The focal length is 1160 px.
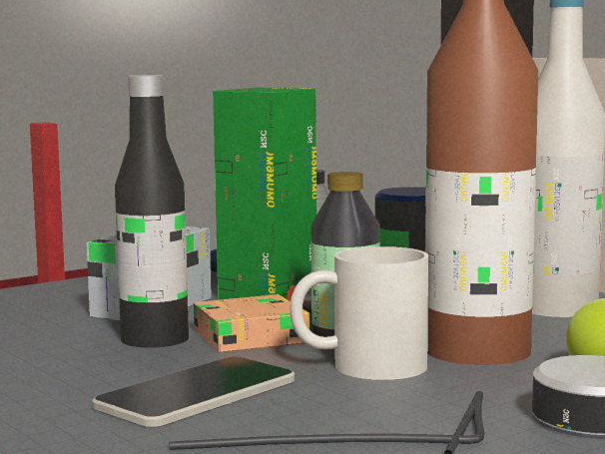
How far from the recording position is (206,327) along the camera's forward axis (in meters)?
1.006

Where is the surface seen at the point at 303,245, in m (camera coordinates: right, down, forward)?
(0.001, 0.019, 1.161)

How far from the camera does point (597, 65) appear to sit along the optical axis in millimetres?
1508

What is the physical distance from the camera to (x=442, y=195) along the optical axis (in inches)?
36.40

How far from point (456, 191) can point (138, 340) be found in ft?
0.989

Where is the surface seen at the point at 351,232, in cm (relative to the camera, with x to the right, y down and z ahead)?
(4.1, 0.5, 97.2)

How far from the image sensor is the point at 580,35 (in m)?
1.070

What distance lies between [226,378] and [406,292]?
15.2 centimetres

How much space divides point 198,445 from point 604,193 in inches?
36.24

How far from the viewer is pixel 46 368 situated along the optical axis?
93.1 cm

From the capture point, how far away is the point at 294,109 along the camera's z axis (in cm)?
112.7

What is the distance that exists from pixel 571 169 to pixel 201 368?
0.398 metres

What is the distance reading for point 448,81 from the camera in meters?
0.907

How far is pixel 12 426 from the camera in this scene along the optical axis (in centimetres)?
79.3

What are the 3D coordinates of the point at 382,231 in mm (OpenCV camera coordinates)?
(78, 5, 1125)

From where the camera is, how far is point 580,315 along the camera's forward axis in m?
0.879
